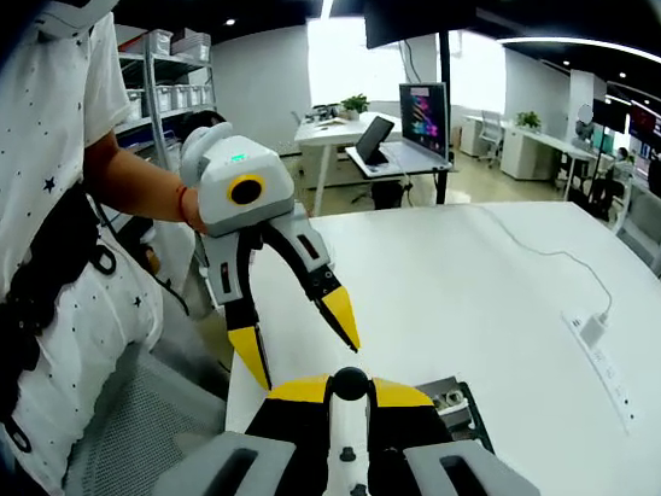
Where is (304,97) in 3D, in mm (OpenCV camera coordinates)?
(-443, -2424, 3592)

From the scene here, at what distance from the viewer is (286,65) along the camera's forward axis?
328.0cm

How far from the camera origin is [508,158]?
2750 millimetres

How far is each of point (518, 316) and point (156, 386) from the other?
539 millimetres

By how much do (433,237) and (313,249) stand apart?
0.431 m

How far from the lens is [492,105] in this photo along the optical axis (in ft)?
11.198

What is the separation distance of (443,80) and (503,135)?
3.322 meters

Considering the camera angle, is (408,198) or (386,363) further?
(408,198)

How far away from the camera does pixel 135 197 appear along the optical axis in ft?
0.833

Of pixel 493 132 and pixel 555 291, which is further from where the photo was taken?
pixel 493 132

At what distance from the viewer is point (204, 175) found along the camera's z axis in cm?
15.6

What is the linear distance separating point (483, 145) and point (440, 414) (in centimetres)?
429.2

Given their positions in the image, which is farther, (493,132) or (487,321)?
(493,132)

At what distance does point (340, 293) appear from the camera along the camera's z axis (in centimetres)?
19.6

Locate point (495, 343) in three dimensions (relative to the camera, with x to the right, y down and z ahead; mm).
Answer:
(248, 144, 310)

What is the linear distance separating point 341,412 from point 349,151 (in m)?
0.826

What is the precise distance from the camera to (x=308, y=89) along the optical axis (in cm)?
352.9

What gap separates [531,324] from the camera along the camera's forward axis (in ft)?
1.052

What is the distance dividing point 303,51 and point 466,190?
3221 millimetres

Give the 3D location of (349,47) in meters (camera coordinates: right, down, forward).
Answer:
(0.247, -3.195, 3.149)

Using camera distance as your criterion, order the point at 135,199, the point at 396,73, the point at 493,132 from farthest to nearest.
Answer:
the point at 396,73 > the point at 493,132 > the point at 135,199

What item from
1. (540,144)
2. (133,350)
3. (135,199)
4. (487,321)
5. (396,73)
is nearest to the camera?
(133,350)

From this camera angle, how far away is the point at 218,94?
3.438 metres
